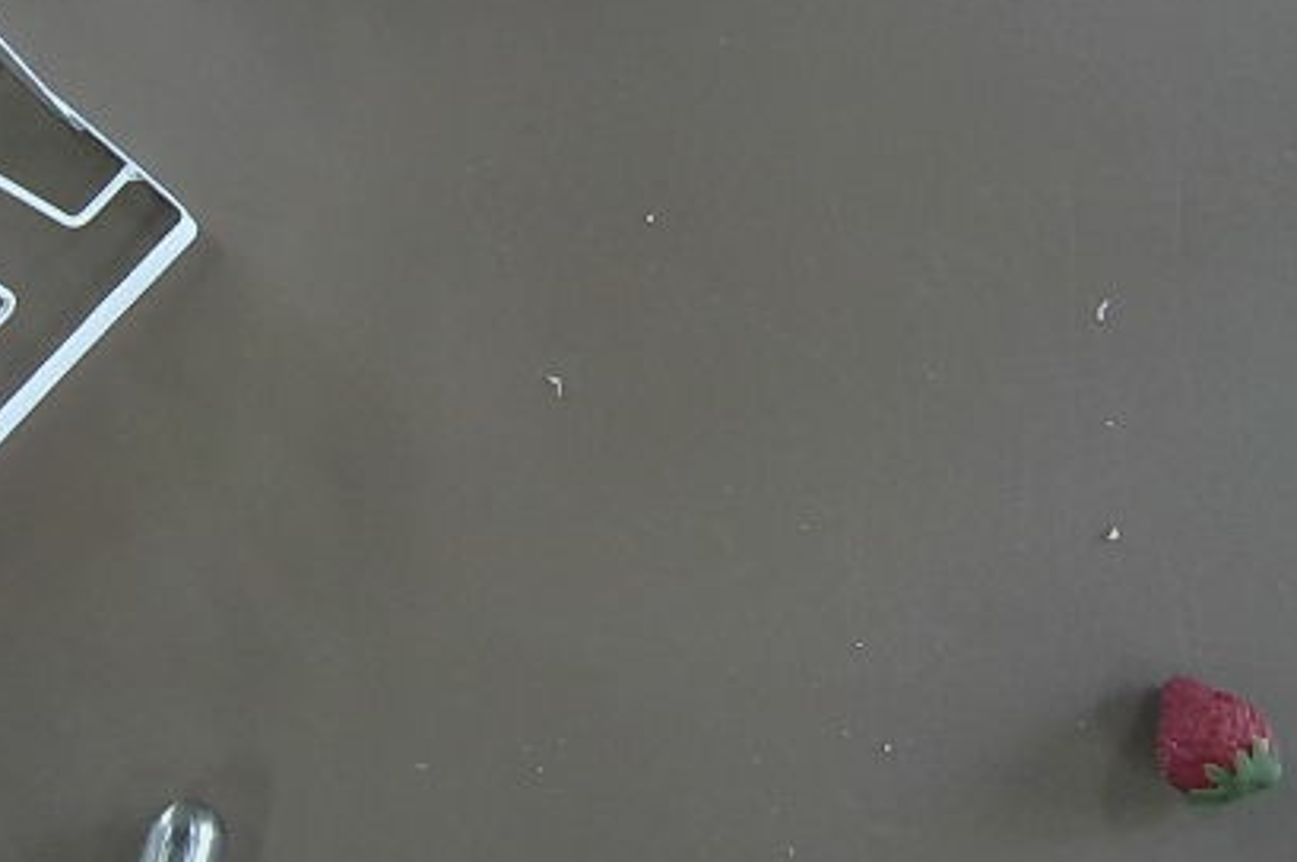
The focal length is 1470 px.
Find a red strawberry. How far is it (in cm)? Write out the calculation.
Pixel: (1216, 743)
Edges: (1217, 689), (1217, 800)
Span in pixels = 800 - 689 = 111 px
True span: about 3.1 cm
Distance = focal length * true span / span in pixels = 1470 * 3.1 / 111 = 41.1 cm
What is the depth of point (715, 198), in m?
0.48
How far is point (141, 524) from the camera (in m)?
0.46
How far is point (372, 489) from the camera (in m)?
0.46
